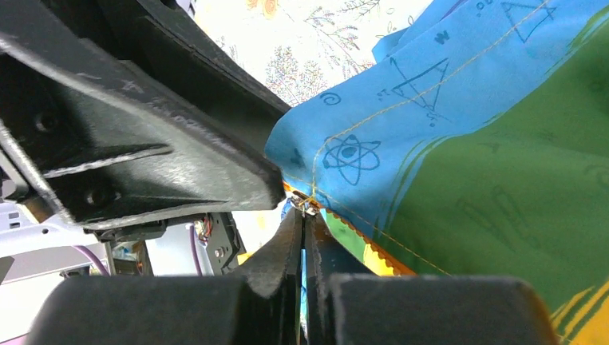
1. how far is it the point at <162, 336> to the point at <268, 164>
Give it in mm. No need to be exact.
76 mm.
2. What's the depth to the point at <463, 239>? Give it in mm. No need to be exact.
99 mm.
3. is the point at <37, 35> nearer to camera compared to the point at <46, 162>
Yes.
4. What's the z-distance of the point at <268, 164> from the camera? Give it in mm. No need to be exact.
105 mm.
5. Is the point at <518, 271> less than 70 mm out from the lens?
No.
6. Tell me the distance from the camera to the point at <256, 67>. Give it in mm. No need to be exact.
353 mm.
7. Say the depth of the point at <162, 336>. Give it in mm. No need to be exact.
31 mm.
